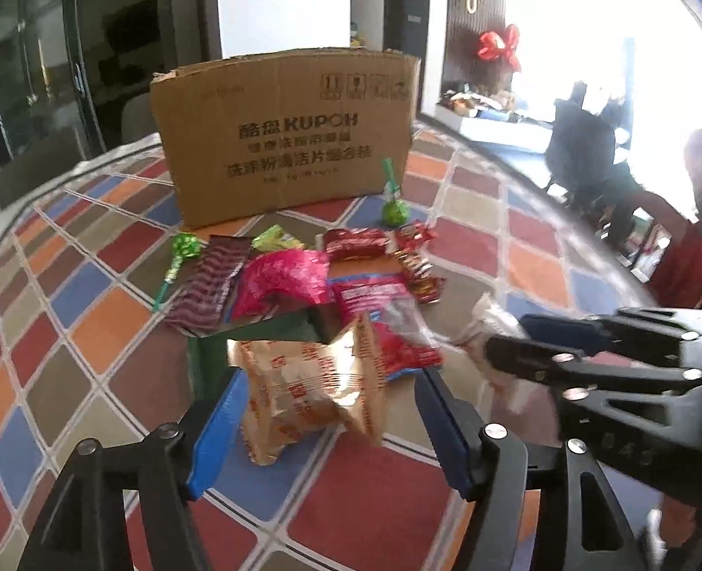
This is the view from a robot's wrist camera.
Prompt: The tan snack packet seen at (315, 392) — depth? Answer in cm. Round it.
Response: 12 cm

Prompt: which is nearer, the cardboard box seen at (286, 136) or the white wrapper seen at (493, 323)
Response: The white wrapper

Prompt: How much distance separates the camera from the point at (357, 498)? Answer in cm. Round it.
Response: 12 cm

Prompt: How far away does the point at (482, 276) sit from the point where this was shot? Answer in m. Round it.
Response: 0.23 m

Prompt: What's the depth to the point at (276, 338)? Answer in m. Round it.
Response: 0.18 m

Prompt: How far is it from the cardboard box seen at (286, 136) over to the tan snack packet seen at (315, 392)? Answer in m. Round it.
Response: 0.21 m

